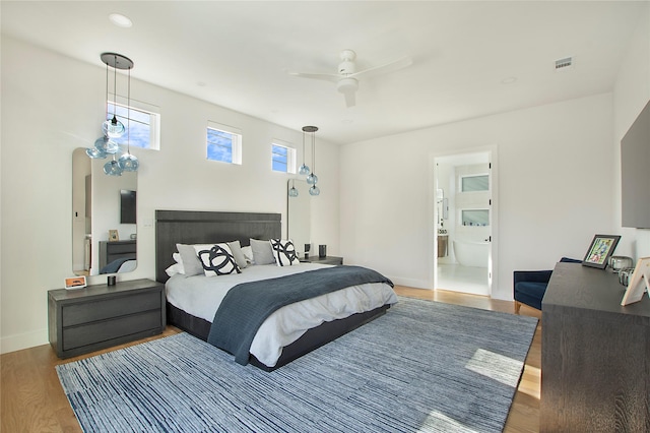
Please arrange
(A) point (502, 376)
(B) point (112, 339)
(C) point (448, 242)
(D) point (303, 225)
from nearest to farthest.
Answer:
(A) point (502, 376) < (B) point (112, 339) < (D) point (303, 225) < (C) point (448, 242)

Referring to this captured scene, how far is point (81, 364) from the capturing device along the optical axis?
274 cm

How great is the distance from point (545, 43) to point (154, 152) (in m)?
4.57

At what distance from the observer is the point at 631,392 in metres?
1.26

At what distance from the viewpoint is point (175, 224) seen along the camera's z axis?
4.17 m

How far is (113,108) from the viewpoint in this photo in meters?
3.69

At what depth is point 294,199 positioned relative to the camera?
19.5 ft

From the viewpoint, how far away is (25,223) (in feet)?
10.0

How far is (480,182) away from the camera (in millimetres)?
8578

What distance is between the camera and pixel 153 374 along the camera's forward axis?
254cm

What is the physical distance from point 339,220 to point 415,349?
14.1 feet

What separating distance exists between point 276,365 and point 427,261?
13.0 ft

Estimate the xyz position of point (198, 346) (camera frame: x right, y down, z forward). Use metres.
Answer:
(-1.28, 1.31, 3.13)

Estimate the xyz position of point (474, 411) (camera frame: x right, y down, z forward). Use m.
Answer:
(1.00, 1.30, 2.06)

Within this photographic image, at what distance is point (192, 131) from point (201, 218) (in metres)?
1.24

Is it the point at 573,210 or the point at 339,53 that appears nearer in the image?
the point at 339,53

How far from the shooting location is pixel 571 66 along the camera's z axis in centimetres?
346

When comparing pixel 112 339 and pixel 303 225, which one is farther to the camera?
pixel 303 225

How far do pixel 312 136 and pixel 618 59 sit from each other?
14.9 ft

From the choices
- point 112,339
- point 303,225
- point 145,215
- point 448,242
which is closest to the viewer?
point 112,339

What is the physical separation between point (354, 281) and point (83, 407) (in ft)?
8.47

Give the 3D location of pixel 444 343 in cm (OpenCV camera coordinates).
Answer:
(123, 131, 320)

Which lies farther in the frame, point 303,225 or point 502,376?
point 303,225
